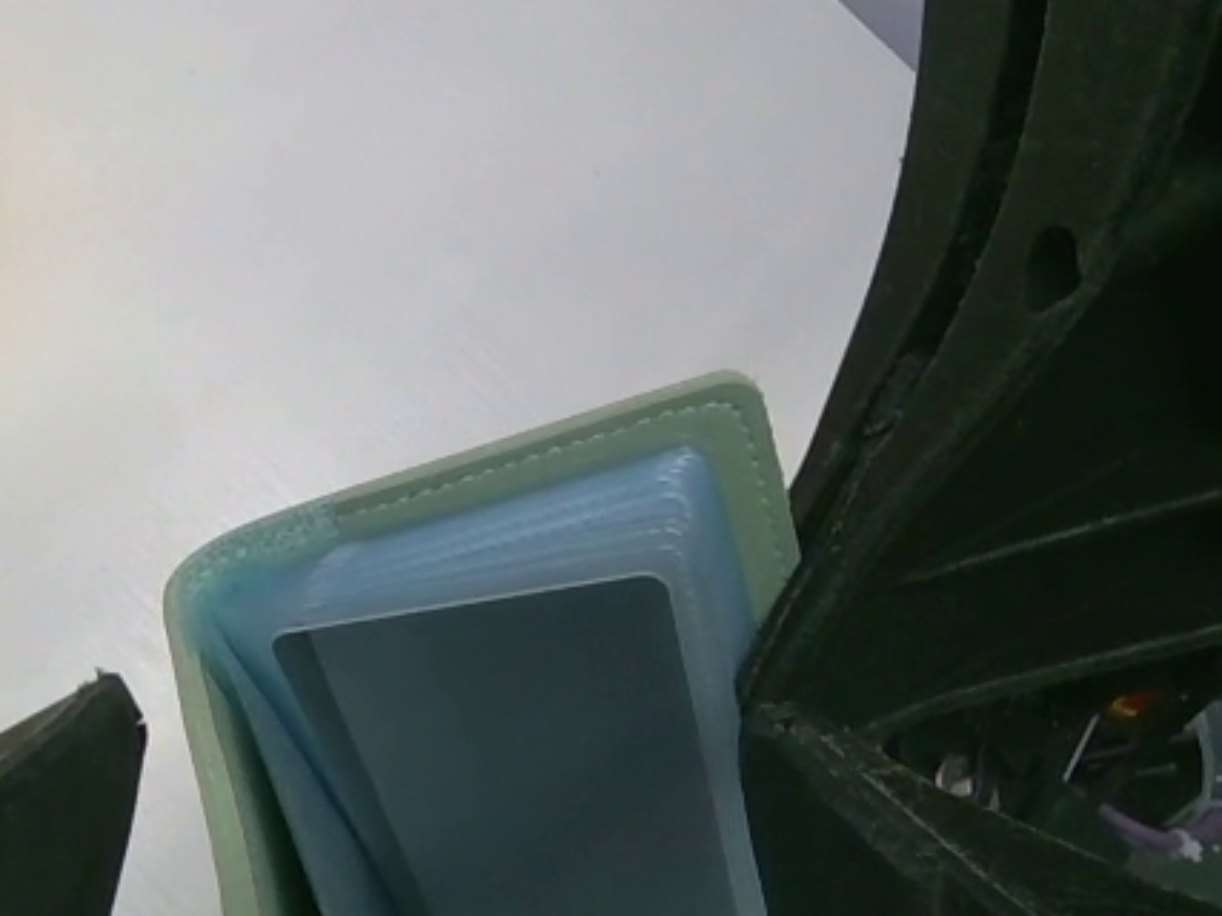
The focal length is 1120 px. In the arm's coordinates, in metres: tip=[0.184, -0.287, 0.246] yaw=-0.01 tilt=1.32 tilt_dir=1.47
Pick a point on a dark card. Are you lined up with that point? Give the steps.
Dark card: pixel (533, 774)
Spot straight below the gripper: (423, 741)
Error right in the picture ≈ 0.017 m
Error up in the picture ≈ -0.003 m
Picture right, in the arm's axes = (cos(yaw), sin(yaw)) = (cos(-0.01), sin(-0.01)) = (1.000, -0.010)
Picture up, in the arm's axes = (-sin(yaw), cos(yaw)) = (0.010, 1.000)
Move = error right × picture right + error up × picture up = 0.017 × (1.000, -0.010) + (-0.003) × (0.010, 1.000) = (0.017, -0.003) m
Goal = tip + move = (0.184, -0.287) + (0.017, -0.003) = (0.201, -0.290) m
Length of the move = √(0.017² + (-0.003)²) = 0.017 m
Lined up (within 0.02 m)? 0.017 < 0.02, so yes
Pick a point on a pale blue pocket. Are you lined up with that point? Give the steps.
Pale blue pocket: pixel (691, 533)
Spot straight below the gripper: (423, 741)
Error right in the picture ≈ 0.025 m
Error up in the picture ≈ 0.020 m
Picture right, in the arm's axes = (cos(yaw), sin(yaw)) = (cos(-0.01), sin(-0.01)) = (1.000, -0.010)
Picture up, in the arm's axes = (-sin(yaw), cos(yaw)) = (0.010, 1.000)
Move = error right × picture right + error up × picture up = 0.025 × (1.000, -0.010) + 0.020 × (0.010, 1.000) = (0.025, 0.020) m
Goal = tip + move = (0.184, -0.287) + (0.025, 0.020) = (0.209, -0.267) m
Length of the move = √(0.025² + 0.020²) = 0.032 m
Lined up (within 0.02 m)? 0.032 ≥ 0.02, so no
